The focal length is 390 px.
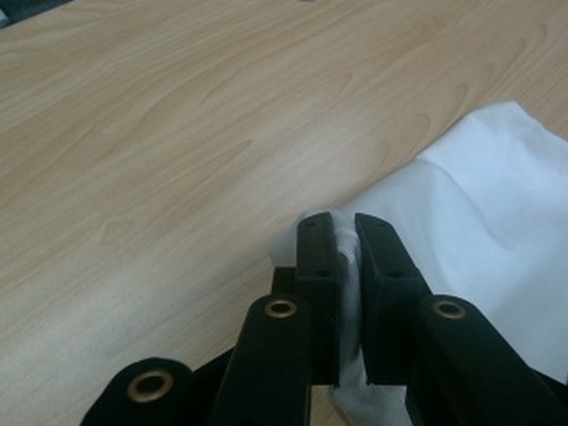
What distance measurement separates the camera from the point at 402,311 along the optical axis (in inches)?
2.88

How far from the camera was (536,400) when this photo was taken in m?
0.046

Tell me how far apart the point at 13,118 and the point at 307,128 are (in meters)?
0.196

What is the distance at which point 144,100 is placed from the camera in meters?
0.274

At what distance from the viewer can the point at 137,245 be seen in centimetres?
22.9

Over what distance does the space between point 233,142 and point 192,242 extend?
2.93 inches

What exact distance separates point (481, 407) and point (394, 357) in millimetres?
29

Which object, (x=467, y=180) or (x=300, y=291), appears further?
(x=467, y=180)

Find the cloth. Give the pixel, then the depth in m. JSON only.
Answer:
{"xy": [529, 231], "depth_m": 0.240}

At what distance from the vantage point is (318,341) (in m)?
0.075

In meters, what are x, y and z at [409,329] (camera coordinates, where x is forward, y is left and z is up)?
(0.069, -0.023, -0.021)

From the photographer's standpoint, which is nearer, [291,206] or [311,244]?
[311,244]

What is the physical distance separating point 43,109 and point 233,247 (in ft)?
0.537

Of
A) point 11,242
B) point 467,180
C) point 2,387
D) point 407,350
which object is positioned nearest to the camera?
point 407,350

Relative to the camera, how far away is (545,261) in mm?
232

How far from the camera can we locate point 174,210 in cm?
24.0

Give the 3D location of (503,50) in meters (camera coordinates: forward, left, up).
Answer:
(0.314, -0.185, 0.137)

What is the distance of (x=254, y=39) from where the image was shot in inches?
11.95
